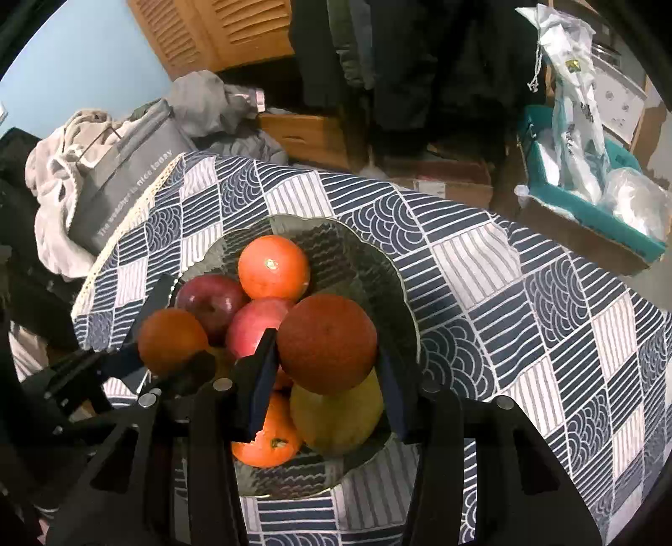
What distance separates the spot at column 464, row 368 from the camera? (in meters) 0.160 m
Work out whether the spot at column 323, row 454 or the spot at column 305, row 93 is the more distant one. the spot at column 305, row 93
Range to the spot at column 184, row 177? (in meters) 0.383 m
